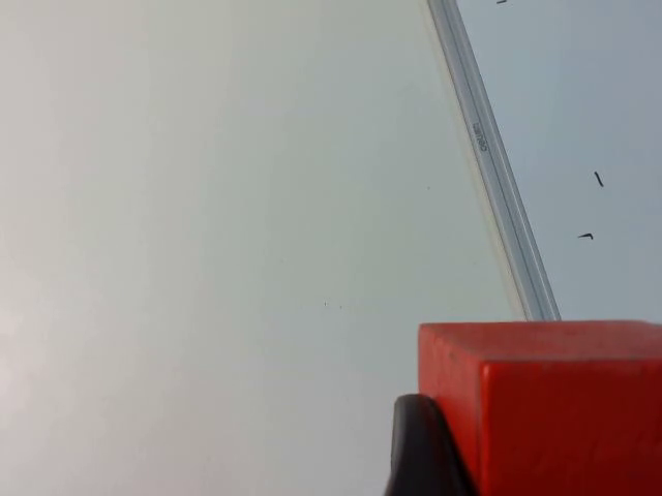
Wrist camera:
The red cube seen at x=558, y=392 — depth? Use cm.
roughly 9.3 centimeters
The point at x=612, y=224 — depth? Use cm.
roughly 41.5 centimeters
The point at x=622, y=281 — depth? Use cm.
roughly 40.1 centimeters
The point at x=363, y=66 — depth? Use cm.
roughly 46.3 centimeters
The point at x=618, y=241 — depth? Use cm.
roughly 41.1 centimeters
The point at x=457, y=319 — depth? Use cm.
roughly 39.6 centimeters
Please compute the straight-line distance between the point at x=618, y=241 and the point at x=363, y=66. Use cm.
roughly 21.3 centimeters
